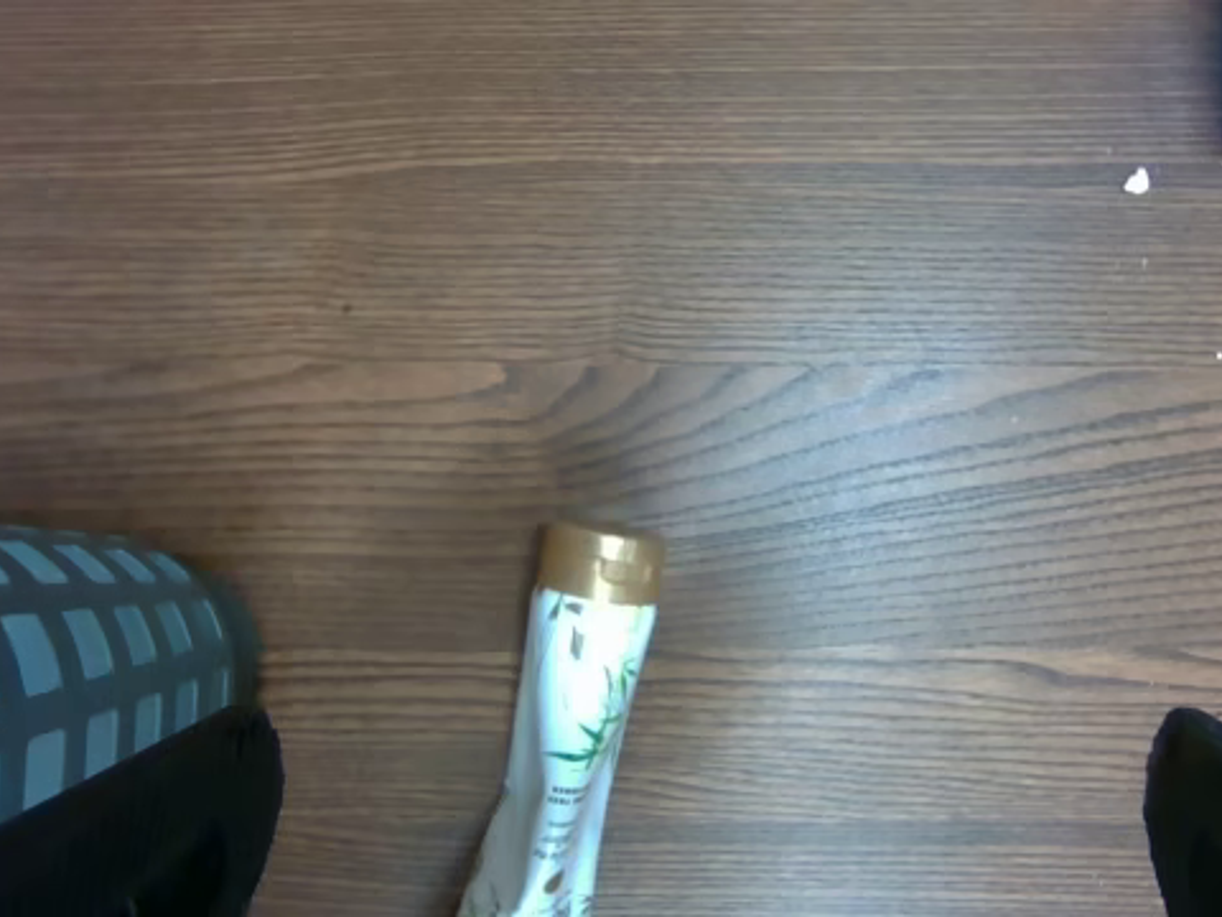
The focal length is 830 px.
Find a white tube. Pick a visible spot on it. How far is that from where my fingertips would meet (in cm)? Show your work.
Where the fingertips would meet: at (697, 754), depth ≈ 9.5 cm
White tube: at (602, 561), depth ≈ 30.2 cm
Forward = object depth - fingertip depth = 30.2 - 9.5 = 20.7 cm
Right of the fingertips ≈ -3.7 cm
Down from the fingertips ≈ 0.3 cm
Straight-line distance = √(forward² + right² + down²) = √(20.7² + (-3.7)² + 0.3²) = 21.0 cm
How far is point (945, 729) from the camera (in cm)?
34.7
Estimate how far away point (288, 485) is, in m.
0.348
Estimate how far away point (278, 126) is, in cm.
35.8
